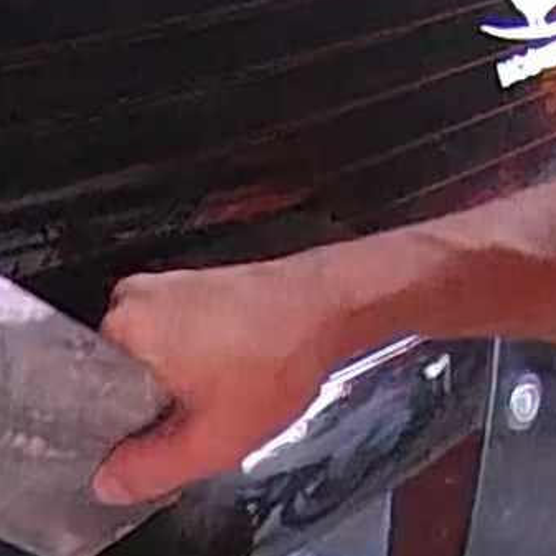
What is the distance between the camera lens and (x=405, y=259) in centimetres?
38.6

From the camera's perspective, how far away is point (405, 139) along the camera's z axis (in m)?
0.563

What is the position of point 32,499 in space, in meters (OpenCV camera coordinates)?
(-0.096, 0.087, 0.400)

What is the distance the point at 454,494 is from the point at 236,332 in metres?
0.281

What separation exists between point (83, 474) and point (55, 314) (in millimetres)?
88

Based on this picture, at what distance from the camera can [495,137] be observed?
0.598 metres

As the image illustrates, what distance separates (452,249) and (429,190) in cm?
20.7

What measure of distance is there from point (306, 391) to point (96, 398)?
78mm

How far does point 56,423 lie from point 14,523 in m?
0.055

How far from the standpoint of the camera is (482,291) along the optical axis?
0.389 metres

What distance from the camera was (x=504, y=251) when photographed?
39.1 centimetres

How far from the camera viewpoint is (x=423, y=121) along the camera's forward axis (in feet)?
1.850

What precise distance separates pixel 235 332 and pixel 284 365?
22 millimetres

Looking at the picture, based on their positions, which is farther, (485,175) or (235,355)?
(485,175)

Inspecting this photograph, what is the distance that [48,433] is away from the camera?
0.382 metres

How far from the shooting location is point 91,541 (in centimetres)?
42.8

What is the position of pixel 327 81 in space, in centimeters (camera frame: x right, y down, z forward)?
(2.6, -10.3, 53.8)

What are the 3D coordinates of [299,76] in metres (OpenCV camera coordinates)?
(0.011, -0.104, 0.532)

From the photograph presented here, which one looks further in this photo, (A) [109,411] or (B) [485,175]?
(B) [485,175]

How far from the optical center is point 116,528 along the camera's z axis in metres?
0.428
